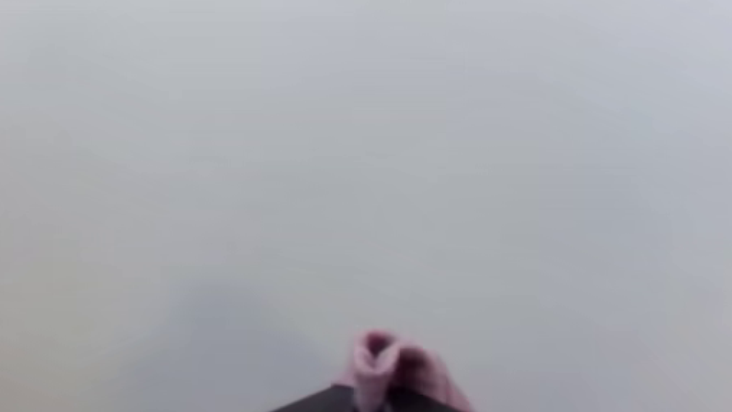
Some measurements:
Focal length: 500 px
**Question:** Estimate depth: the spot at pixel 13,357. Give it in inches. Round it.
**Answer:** 13 inches.

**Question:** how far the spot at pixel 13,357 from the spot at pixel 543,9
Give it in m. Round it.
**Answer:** 0.49 meters.

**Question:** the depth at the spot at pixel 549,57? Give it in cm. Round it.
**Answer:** 30 centimeters.

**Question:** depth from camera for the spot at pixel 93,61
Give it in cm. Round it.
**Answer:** 30 centimeters.

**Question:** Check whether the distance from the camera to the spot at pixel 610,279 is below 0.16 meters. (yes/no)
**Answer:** No.

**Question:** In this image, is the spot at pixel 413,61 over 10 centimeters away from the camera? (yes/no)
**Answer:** Yes.

